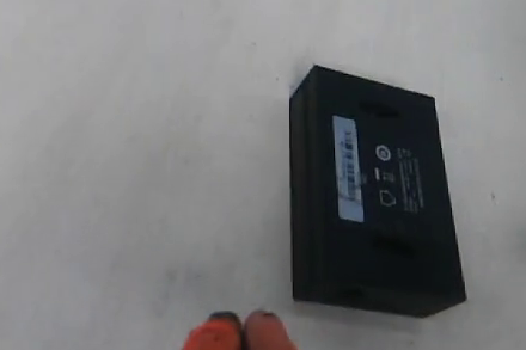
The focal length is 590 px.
What's the biggest dimension of the black network box in centimetres? Answer in a sentence. -> I make the black network box about 8.5 centimetres.
Determine whether the black network box is narrower than 2.6 centimetres. Reply YES or NO. -> NO.
